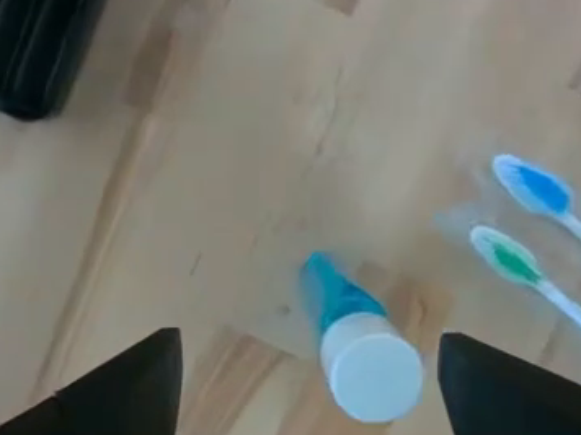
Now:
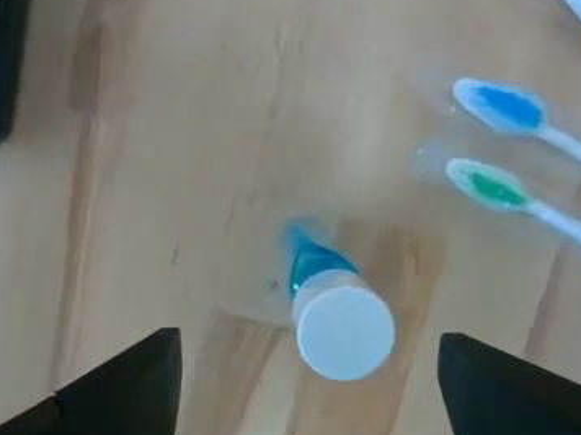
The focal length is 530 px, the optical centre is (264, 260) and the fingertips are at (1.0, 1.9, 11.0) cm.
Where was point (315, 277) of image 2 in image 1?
[352, 317]
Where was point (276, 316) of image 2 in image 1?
[283, 342]
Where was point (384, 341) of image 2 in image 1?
[411, 392]
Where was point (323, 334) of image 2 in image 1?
[359, 377]
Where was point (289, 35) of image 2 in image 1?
[349, 78]
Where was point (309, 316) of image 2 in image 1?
[348, 356]
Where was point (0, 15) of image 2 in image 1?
out of view
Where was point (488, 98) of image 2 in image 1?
[524, 177]
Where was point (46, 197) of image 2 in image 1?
[81, 182]
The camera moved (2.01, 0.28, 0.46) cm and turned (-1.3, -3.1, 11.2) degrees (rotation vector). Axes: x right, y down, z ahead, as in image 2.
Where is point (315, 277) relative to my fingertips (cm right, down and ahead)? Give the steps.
Same point in image 1: (352, 317)
Lens distortion: small
Without the rotation = (352, 317) rotated by (1.3, 3.1, -11.2) degrees = (390, 284)
Shift in x = 390 - 315 = 75 px
Pixels from centre = 390 - 264 = 126 px
Depth = (focal length × move right - pixels from centre × move ahead) / shift = (530 × 2.01 - 126 × 0.46) / 75 = (1065.3 - 57.96) / 75 = 1007.34 / 75 = 13.4 cm
Right of the camera = (x - centre x) × depth / focal length = (315 - 264) × 13.4 / 530 = 1.3 cm
Down from the camera = (y - centre y) × depth / focal length = (277 - 260) × 13.4 / 530 = 0.4 cm
Offset = (right, down, depth) - fingertips = (1.3, 0.4, 13.4) - (1.0, 1.9, 11.0) = (0.3, -1.5, 2.4) cm
Between the fingers? no
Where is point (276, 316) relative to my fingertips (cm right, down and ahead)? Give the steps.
Same point in image 1: (283, 342)
Lens distortion: small
Without the rotation = (283, 342) rotated by (1.3, 3.1, -11.2) degrees = (326, 322)
Shift in x = 326 - 276 = 50 px
Pixels from centre = 326 - 264 = 62 px
Depth = (focal length × move right - pixels from centre × move ahead) / shift = (530 × 2.01 - 62 × 0.46) / 50 = (1065.3 - 28.52) / 50 = 1036.78 / 50 = 20.7 cm
Right of the camera = (x - centre x) × depth / focal length = (276 - 264) × 20.7 / 530 = 0.5 cm
Down from the camera = (y - centre y) × depth / focal length = (316 - 260) × 20.7 / 530 = 2.2 cm
Offset = (right, down, depth) - fingertips = (0.5, 2.2, 20.7) - (1.0, 1.9, 11.0) = (-0.5, 0.3, 9.7) cm
Between the fingers? no
